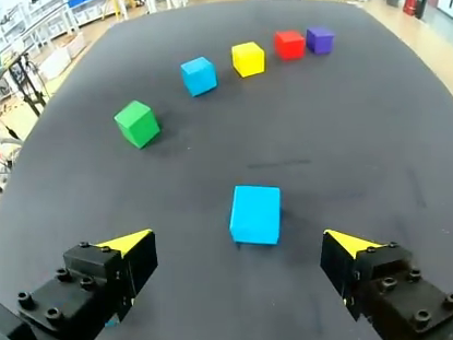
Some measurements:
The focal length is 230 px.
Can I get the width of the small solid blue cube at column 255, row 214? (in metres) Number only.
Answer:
0.030
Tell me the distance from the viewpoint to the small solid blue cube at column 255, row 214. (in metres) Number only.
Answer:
0.136
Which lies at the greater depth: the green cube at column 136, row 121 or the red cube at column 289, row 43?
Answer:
red cube
